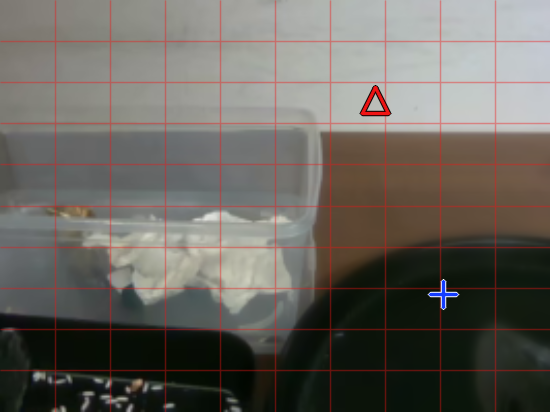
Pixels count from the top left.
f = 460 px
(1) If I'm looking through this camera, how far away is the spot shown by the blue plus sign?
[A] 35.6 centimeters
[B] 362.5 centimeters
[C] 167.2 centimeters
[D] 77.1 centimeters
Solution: A
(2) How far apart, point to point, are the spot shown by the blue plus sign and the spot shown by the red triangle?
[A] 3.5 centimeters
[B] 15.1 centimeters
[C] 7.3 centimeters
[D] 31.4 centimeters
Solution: D
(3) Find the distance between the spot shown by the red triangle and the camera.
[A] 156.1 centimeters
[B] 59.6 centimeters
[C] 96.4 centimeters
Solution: B
